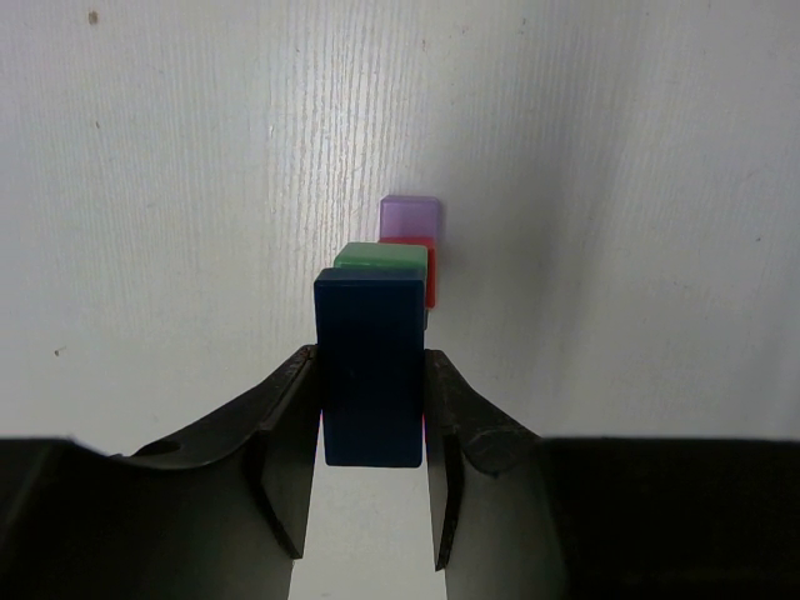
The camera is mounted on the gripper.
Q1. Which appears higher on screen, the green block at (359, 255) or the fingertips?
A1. the green block at (359, 255)

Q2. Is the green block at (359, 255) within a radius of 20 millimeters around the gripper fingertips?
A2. no

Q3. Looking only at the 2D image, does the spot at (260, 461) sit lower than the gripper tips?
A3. yes

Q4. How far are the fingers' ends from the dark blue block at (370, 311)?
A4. around 0.020 meters

